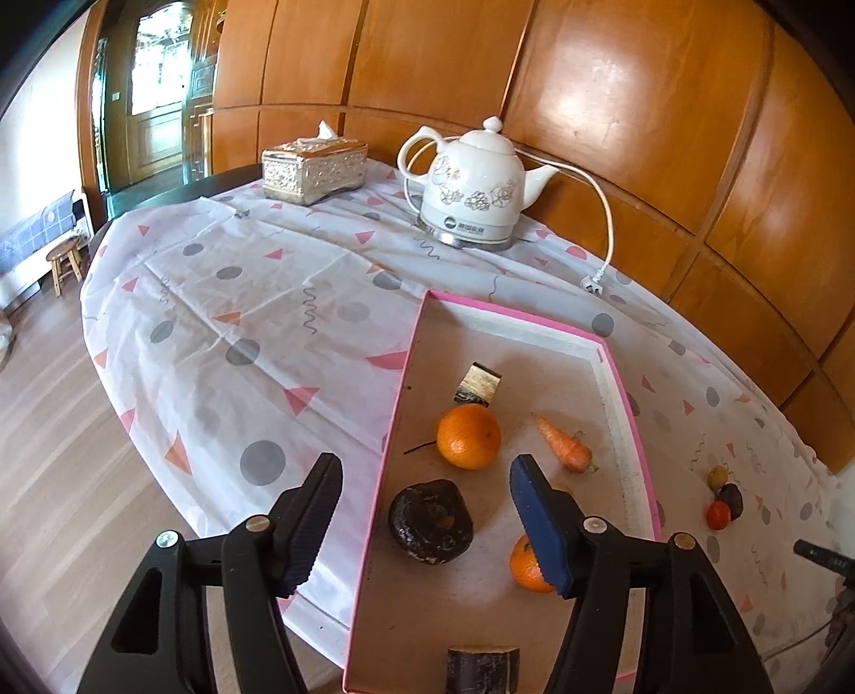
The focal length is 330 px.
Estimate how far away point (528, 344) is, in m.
0.30
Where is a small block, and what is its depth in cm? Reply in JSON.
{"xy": [477, 383], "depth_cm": 21.7}
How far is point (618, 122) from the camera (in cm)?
32.3
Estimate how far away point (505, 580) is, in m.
0.15
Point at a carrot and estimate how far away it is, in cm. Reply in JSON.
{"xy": [562, 445], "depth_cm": 21.2}
